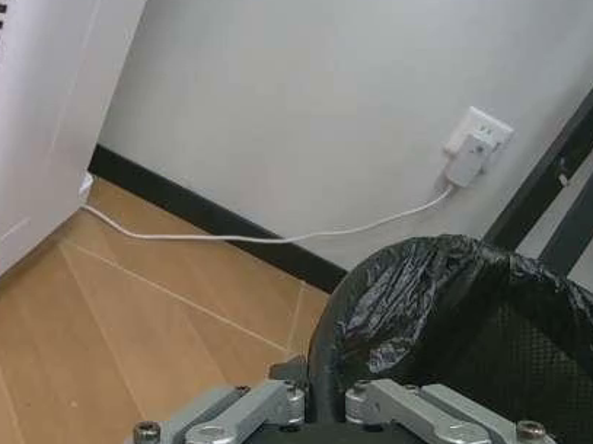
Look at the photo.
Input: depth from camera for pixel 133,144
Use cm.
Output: Looks like 105.6 cm.
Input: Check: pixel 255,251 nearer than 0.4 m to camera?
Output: no
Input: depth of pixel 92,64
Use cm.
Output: Estimated at 63.9 cm.
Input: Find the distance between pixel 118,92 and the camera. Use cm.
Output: About 102.2 cm.
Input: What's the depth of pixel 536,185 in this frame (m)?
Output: About 0.852 m.
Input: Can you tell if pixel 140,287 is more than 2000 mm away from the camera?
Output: no
